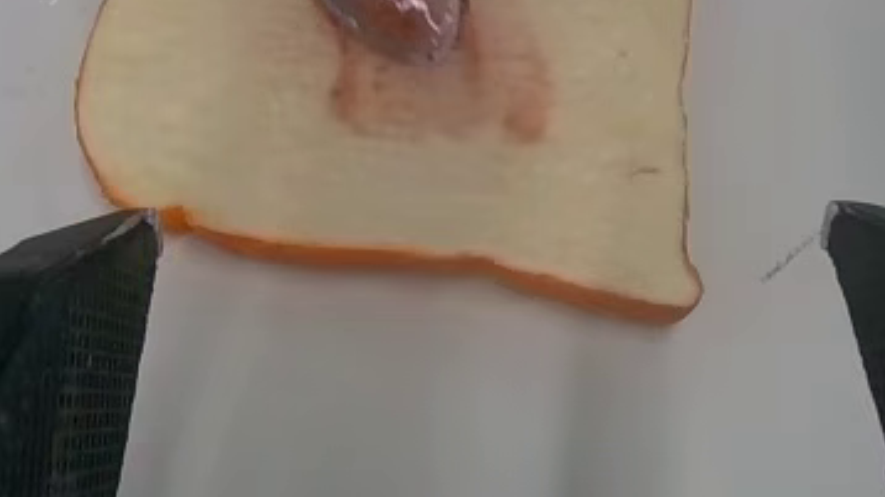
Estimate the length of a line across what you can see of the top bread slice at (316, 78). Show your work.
Real span ≈ 14.4 cm
Edge pixels: (85, 56), (683, 115)
Span in pixels = √((683 - 85)² + (115 - 56)²) = 601 px
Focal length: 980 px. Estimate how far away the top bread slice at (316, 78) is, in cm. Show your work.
Distance = focal length · real span / span in pixels = 980 · 14.4 / 601 = 23.5 cm
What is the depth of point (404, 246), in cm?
20.8
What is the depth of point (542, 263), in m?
0.20
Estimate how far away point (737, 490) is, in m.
0.20
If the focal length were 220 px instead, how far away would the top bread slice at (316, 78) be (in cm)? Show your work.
Distance = focal length · real span / span in pixels = 220 · 14.4 / 601 = 5.3 cm
